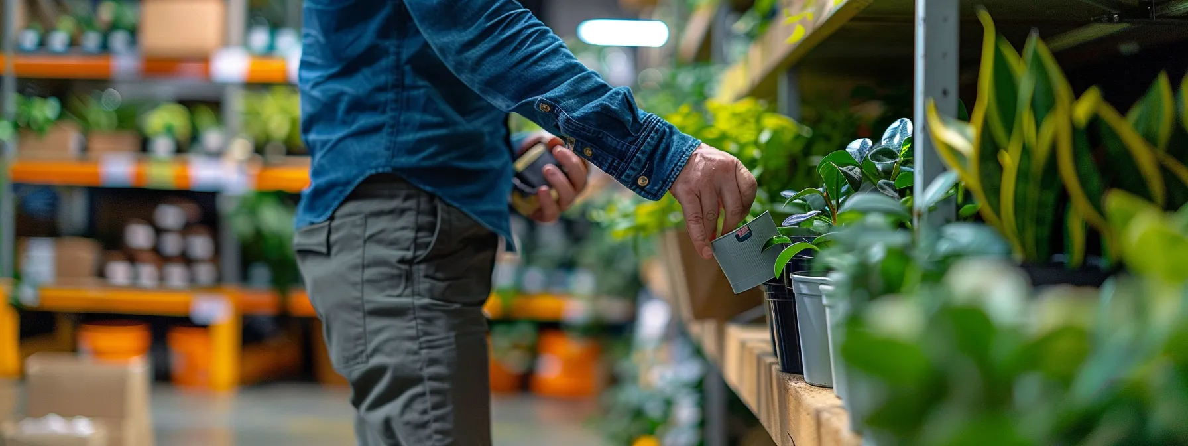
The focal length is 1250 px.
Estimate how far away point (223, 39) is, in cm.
484.7
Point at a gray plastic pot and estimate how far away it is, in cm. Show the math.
Location: (836, 338)
Opposite edges: (832, 285), (844, 402)
Span in the image = √((844 - 832)² + (402 - 285)²) = 118 px
True span ≈ 11.5 cm
Depth = focal length · true span / span in the image = 1250 · 11.5 / 118 = 121.8 cm
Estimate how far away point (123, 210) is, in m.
5.22
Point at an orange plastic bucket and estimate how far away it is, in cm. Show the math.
Location: (114, 340)
Opposite edges: (79, 340), (151, 339)
Span in the image = √((151 - 79)² + (340 - 339)²) = 72 px
True span ≈ 27.7 cm
Depth = focal length · true span / span in the image = 1250 · 27.7 / 72 = 480.9 cm
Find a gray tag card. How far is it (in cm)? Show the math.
Location: (748, 253)
Opposite edges: (732, 289), (765, 212)
Span in the image = √((765 - 732)² + (289 - 212)²) = 84 px
True span ≈ 10.1 cm
Depth = focal length · true span / span in the image = 1250 · 10.1 / 84 = 150.3 cm
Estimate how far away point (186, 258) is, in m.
4.88
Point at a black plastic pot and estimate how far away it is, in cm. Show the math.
Location: (783, 326)
Opposite edges: (773, 281), (793, 372)
Span in the image = √((793 - 773)² + (372 - 281)²) = 93 px
True span ≈ 11.1 cm
Depth = focal length · true span / span in the image = 1250 · 11.1 / 93 = 149.2 cm
